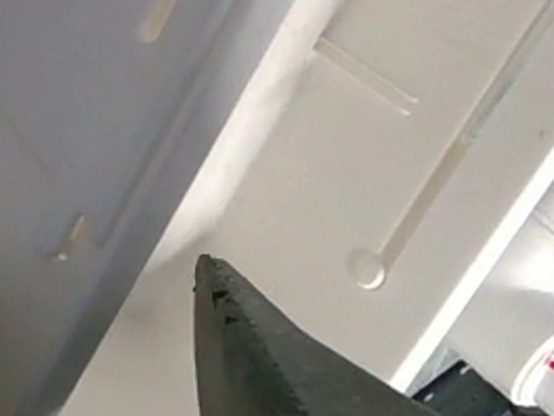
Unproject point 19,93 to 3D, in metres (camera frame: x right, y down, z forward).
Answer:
(-0.040, -0.018, 0.134)

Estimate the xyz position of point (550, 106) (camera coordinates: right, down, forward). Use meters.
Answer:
(0.049, -0.019, 0.179)

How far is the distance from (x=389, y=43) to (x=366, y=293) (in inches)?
2.06

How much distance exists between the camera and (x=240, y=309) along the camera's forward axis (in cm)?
11.6

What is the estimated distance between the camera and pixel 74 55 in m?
0.127

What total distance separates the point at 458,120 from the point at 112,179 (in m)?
0.091

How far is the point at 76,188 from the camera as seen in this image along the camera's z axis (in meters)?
0.123

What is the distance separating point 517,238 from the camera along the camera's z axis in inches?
12.20

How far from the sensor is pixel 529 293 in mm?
309

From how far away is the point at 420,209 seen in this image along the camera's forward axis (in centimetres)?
19.1

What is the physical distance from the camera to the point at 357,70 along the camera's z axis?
200 mm

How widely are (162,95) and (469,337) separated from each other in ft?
0.724

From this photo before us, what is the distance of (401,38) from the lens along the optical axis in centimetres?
19.5

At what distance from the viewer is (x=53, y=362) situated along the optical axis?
12.1 cm

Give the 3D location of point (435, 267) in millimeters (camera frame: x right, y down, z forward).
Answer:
(30, 12, 189)

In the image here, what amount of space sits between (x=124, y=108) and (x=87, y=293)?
0.025 metres

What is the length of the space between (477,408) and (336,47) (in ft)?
0.898
